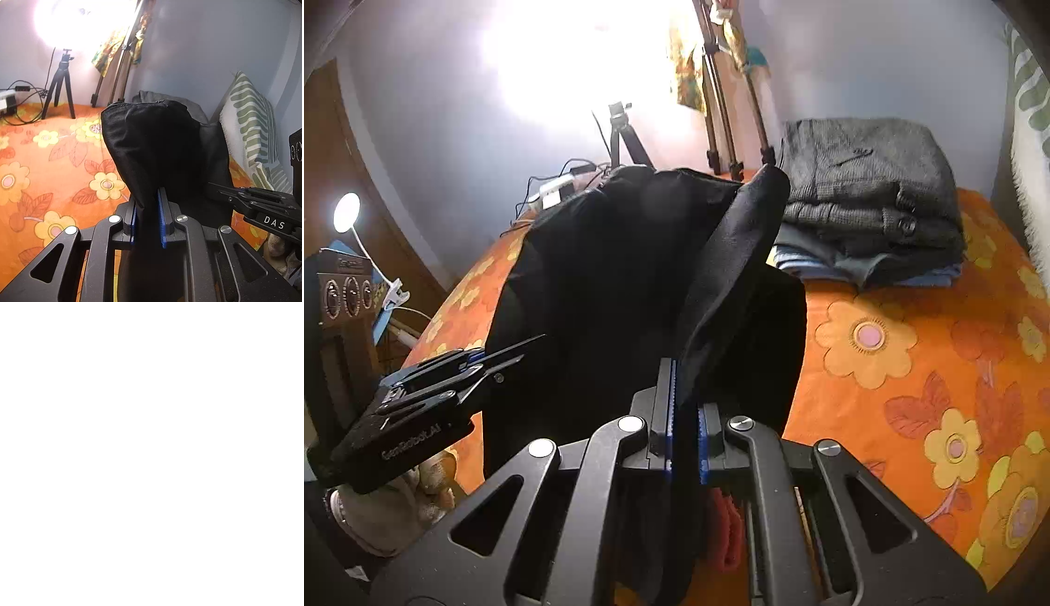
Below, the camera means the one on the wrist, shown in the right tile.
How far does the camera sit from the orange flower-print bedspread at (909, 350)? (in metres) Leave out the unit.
0.199

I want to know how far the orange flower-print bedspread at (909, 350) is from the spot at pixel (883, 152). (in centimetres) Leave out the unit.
21.8

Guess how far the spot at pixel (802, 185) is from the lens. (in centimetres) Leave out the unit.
27.9

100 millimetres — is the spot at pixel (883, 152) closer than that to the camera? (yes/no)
No

